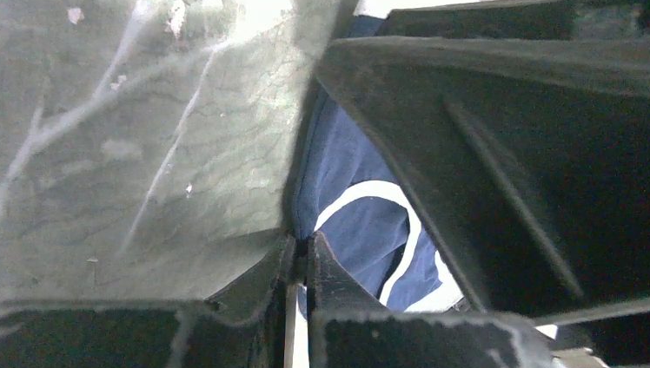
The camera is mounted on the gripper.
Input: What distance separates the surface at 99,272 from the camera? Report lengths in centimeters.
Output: 9.7 cm
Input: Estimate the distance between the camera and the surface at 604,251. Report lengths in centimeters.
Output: 6.7 cm
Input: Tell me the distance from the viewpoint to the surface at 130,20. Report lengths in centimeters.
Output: 7.7 cm
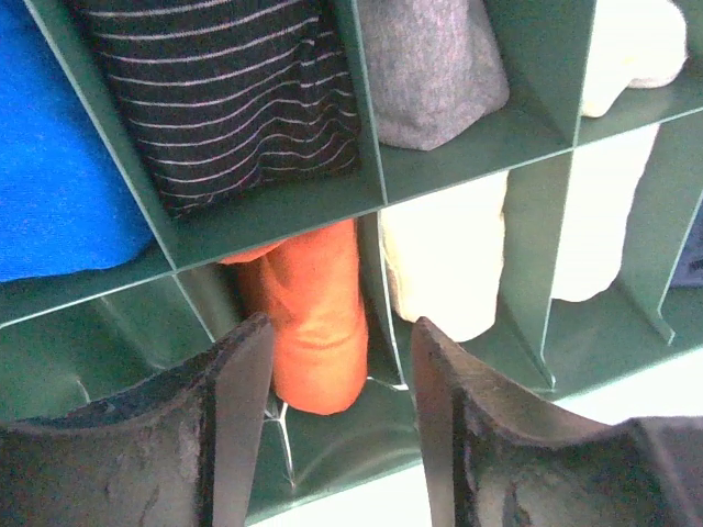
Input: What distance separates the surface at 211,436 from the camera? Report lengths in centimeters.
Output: 8.5 cm
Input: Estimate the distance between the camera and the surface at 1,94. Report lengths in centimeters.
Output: 9.4 cm
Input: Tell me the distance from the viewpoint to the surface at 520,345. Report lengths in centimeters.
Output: 21.8 cm
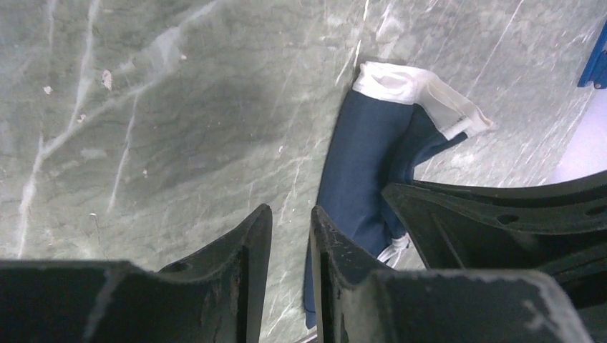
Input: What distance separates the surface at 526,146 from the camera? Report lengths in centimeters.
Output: 44.7 cm
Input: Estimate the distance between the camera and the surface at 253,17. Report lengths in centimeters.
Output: 14.7 cm
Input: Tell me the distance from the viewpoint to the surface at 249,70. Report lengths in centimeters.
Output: 15.7 cm
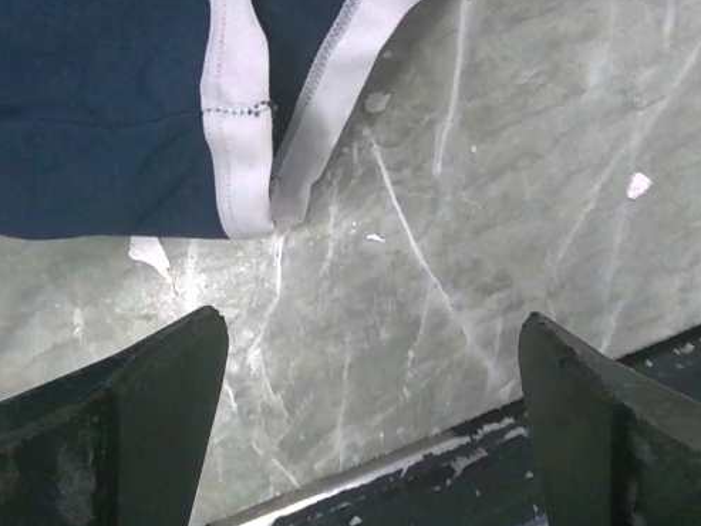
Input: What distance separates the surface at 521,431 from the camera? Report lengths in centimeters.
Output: 25.8 cm
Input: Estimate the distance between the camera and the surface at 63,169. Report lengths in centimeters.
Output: 15.5 cm
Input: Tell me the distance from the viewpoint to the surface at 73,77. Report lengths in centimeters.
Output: 16.6 cm
